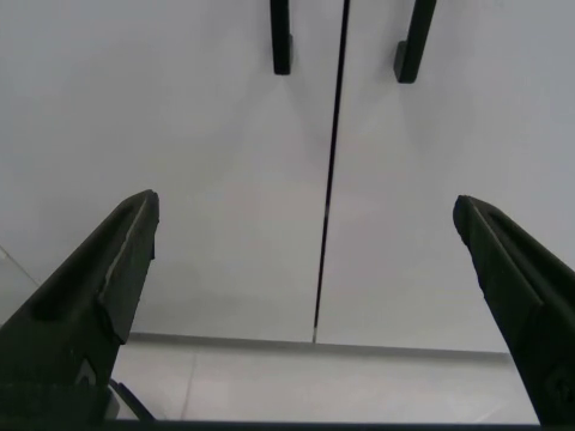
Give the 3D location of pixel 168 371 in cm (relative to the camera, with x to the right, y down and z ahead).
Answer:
(-21.2, 27.8, 69.3)

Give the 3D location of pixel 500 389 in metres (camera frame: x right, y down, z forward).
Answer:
(0.346, 0.284, 0.643)

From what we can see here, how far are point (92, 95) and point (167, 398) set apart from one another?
1.831 feet

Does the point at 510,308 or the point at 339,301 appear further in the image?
the point at 339,301

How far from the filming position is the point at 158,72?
0.271 m

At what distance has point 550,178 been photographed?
1.041 ft

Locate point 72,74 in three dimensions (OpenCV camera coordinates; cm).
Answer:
(-15.4, -10.1, 27.6)

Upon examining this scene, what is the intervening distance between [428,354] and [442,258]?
35.0 cm

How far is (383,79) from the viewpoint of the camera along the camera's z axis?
10.34 inches

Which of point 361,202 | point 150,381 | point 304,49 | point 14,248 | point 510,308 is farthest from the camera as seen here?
point 150,381

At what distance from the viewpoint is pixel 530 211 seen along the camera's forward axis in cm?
34.7

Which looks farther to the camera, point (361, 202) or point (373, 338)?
point (373, 338)

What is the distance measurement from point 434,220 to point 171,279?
316 mm

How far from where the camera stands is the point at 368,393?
0.642 m

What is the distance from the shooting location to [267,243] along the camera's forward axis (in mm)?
415

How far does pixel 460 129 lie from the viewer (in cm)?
28.9

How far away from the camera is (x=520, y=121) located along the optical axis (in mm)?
281

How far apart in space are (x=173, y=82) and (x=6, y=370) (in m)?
0.246

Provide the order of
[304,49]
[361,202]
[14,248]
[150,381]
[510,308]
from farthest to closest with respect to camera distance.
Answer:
[150,381]
[14,248]
[361,202]
[304,49]
[510,308]

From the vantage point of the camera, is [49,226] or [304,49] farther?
[49,226]

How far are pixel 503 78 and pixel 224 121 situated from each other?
195 mm

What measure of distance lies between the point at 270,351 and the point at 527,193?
0.512 metres

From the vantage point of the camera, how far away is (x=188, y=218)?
15.49 inches
